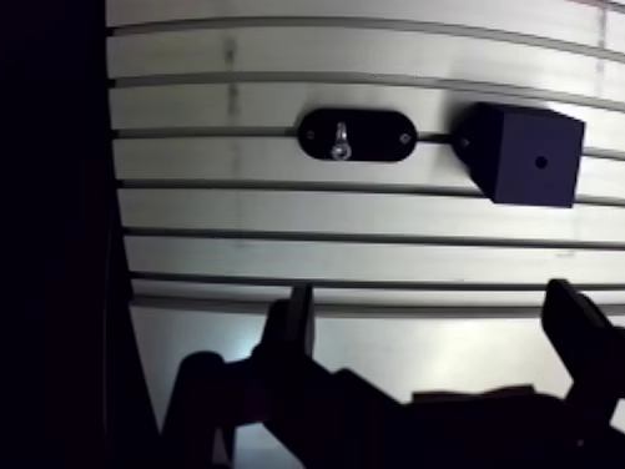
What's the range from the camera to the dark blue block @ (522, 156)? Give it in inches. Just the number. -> 14.1
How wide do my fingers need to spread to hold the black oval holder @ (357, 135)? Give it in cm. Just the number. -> 4.6
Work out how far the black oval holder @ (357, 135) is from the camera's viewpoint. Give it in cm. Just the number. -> 40.6
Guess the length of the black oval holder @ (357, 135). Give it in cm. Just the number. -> 10.6
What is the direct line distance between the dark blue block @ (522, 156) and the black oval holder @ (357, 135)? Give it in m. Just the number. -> 0.140
